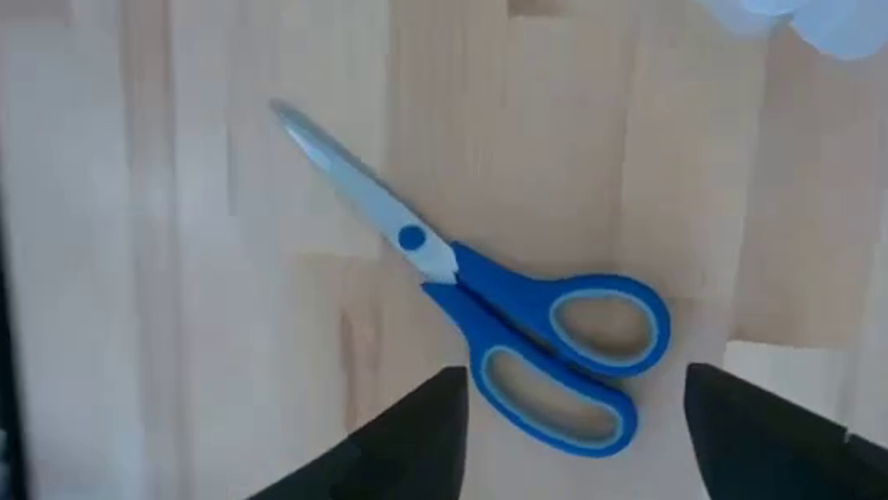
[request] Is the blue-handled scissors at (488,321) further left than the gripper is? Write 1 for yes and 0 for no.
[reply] 1
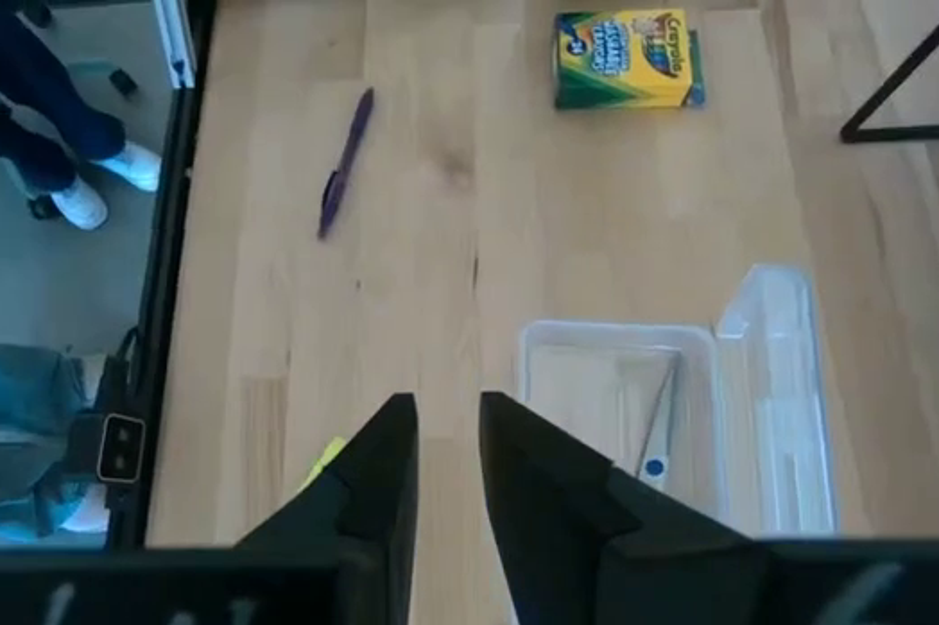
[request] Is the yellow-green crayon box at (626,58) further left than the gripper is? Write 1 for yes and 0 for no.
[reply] 0
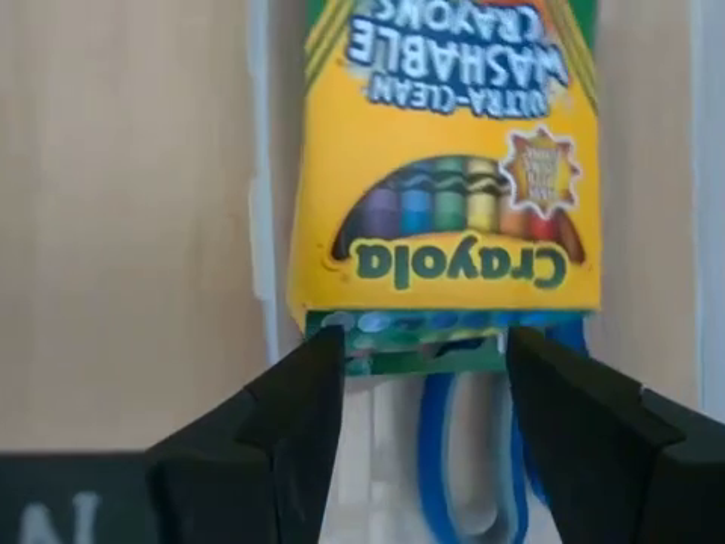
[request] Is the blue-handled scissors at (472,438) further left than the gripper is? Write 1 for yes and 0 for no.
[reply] 0
